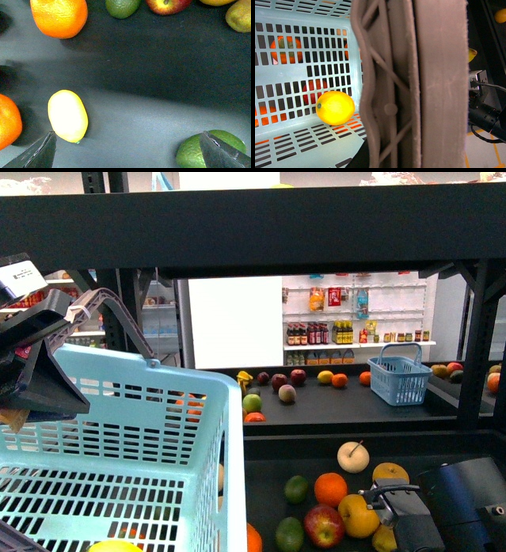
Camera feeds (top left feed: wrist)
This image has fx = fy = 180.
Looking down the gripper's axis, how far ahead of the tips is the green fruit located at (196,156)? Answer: Around 6.4 cm forward.
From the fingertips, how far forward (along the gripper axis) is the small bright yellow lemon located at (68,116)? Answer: Estimated 12.4 cm.
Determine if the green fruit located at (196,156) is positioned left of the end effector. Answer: No
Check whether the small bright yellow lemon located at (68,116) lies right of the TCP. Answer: No
